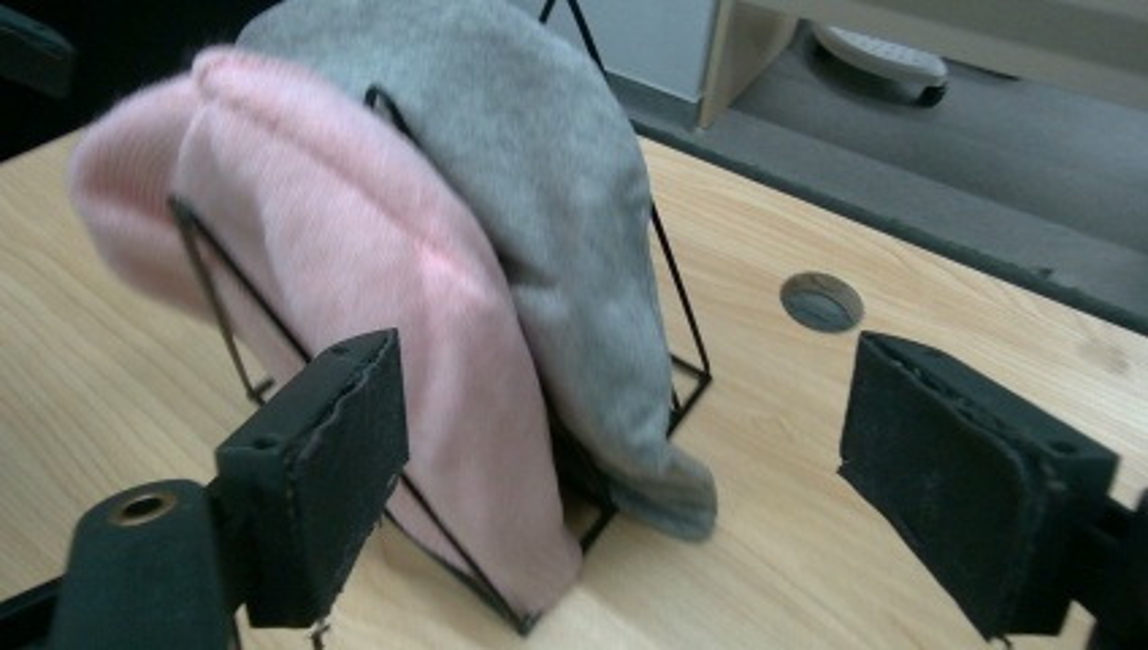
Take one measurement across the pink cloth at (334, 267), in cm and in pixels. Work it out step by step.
True span ≈ 15.0 cm
Opposite edges: (133, 98), (547, 447)
Span in pixels = √((547 − 133)² + (447 − 98)²) = 541 px
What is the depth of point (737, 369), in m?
0.325
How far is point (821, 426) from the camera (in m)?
0.303
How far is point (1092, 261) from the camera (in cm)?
119.9
